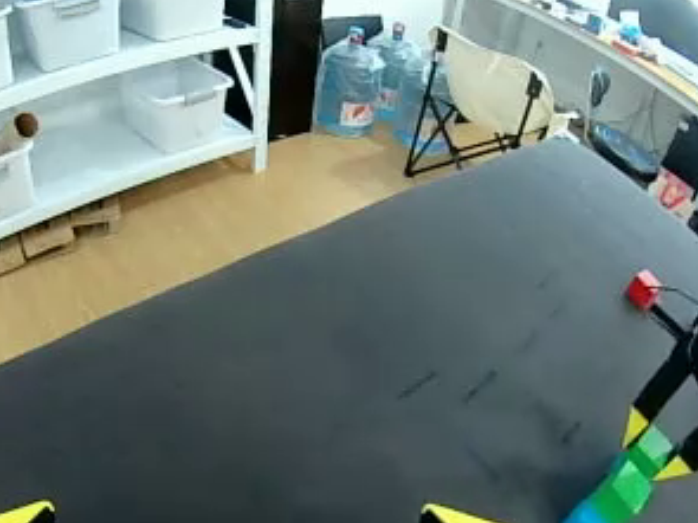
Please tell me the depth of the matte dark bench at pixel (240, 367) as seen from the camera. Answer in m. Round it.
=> 0.36 meters
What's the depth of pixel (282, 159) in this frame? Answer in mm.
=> 1920 millimeters
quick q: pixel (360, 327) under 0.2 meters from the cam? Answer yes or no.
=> no
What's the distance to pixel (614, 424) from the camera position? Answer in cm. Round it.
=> 38 centimeters
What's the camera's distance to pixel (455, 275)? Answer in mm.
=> 479 millimeters
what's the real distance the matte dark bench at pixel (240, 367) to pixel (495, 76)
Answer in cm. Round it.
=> 148 centimeters
